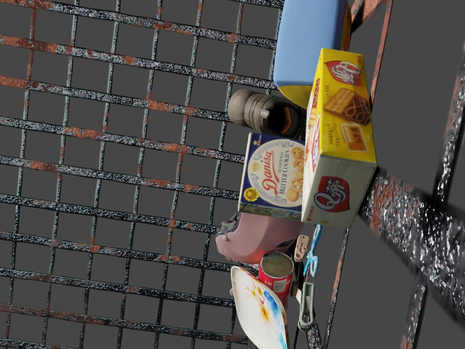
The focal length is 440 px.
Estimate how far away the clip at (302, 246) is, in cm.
83.6
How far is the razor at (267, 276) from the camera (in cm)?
98.7
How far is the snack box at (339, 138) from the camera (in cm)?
56.0
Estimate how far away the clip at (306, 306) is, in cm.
69.4
